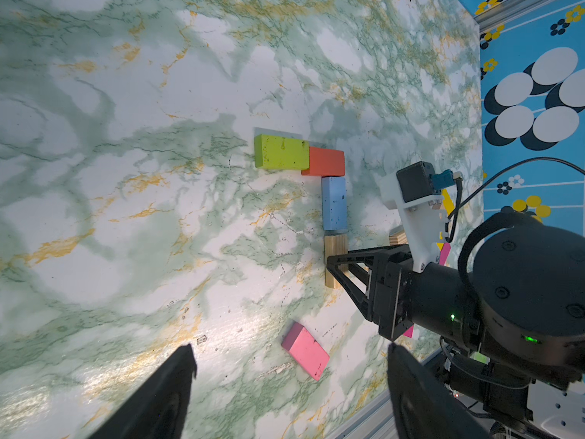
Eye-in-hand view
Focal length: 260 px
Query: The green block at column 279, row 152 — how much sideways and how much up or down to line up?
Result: 0.01 meters to the left and 0.02 meters up
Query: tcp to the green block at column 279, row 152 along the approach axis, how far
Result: roughly 0.20 meters
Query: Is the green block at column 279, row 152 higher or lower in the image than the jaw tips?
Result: higher
